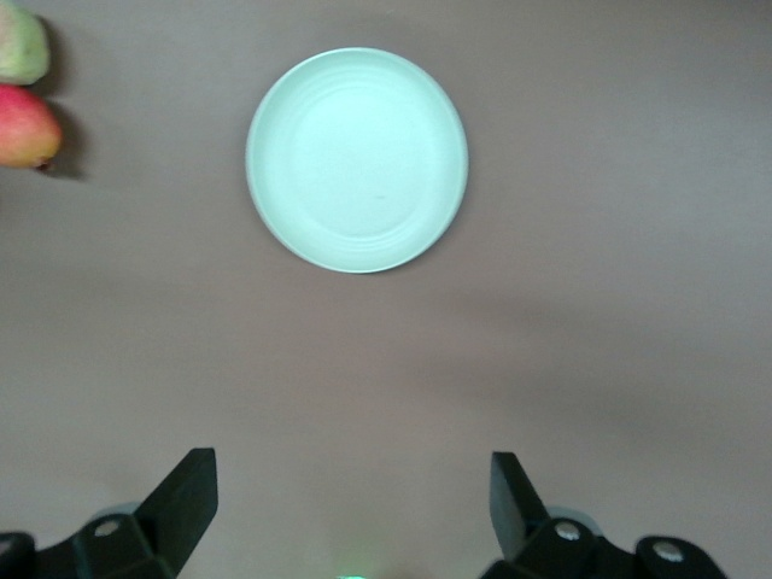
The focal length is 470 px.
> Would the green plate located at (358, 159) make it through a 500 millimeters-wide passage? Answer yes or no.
yes
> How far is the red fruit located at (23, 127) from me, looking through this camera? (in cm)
45.5
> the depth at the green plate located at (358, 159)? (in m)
0.503
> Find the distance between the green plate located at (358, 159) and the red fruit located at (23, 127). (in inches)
13.0
